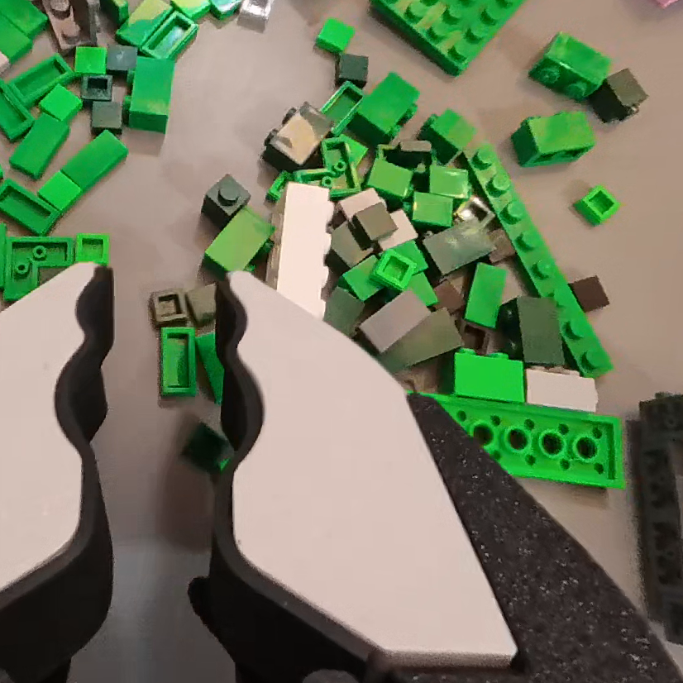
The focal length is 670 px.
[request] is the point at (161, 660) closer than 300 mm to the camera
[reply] Yes
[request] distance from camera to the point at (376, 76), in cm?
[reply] About 18.7 cm
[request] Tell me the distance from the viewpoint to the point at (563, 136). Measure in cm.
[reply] About 18.9 cm
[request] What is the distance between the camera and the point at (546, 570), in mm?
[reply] About 79 mm
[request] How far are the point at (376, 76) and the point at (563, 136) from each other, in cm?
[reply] About 4.9 cm
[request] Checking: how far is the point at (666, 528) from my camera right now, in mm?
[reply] About 172 mm
